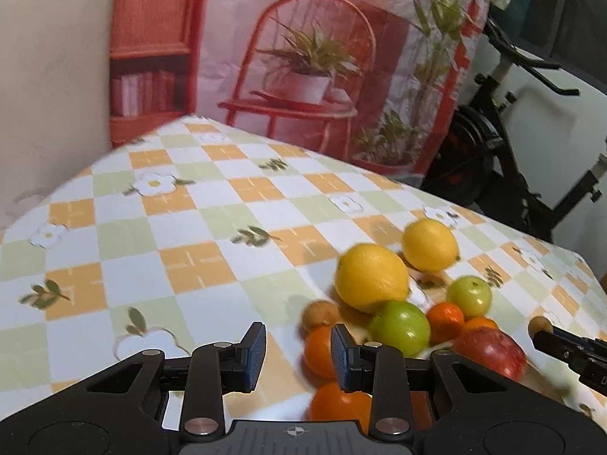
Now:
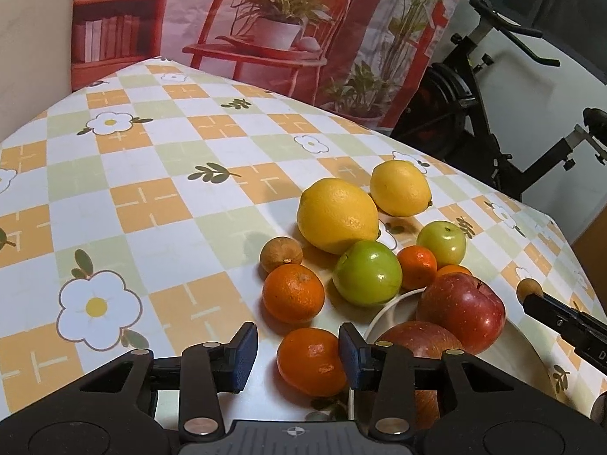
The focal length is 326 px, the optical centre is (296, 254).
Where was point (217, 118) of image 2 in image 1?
[256, 180]
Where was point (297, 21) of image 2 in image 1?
[326, 73]
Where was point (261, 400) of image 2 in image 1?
hidden
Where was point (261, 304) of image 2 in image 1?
[302, 361]
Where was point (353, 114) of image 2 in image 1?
[385, 163]
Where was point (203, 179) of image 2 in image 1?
[246, 243]
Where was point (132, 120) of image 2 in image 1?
[176, 182]
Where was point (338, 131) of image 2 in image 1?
[371, 188]
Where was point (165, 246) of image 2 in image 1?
[213, 307]
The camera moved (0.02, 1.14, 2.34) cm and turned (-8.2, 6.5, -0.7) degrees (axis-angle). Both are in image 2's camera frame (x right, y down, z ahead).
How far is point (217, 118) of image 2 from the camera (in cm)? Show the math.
Same point in image 1: (256, 180)
Lens distortion: too large to triangulate
Depth ≈ 36.3 cm
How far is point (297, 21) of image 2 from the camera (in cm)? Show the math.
Same point in image 1: (326, 73)
Lens distortion: too large to triangulate
Depth ≈ 74.0 cm
